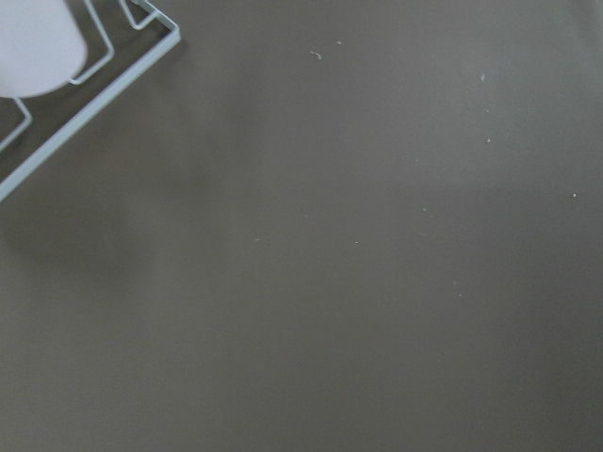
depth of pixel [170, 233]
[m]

0.348 m.

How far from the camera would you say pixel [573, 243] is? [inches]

15.5 in.

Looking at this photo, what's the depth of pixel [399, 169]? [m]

0.389 m.

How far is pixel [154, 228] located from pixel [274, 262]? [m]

0.099 m.

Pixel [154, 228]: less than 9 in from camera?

No.

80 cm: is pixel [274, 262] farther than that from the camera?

No.

